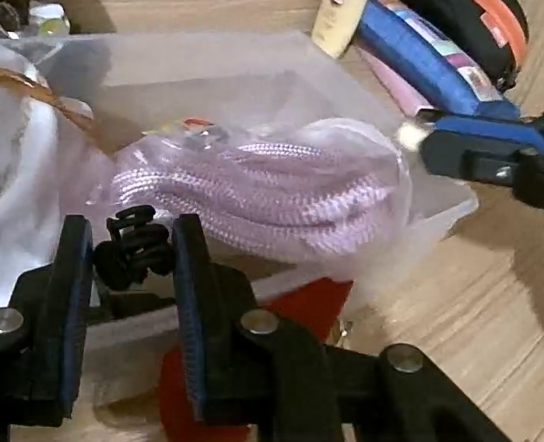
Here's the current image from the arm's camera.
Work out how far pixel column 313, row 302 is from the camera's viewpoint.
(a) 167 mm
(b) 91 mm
(a) 167 mm
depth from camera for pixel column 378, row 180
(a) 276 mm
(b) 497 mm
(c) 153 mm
(c) 153 mm
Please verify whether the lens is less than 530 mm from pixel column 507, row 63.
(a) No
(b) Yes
(b) Yes
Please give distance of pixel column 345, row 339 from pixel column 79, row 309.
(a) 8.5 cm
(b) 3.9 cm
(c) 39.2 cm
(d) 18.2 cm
(d) 18.2 cm
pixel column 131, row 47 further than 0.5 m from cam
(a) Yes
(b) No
(b) No
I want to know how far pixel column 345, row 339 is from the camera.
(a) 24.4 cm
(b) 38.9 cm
(a) 24.4 cm
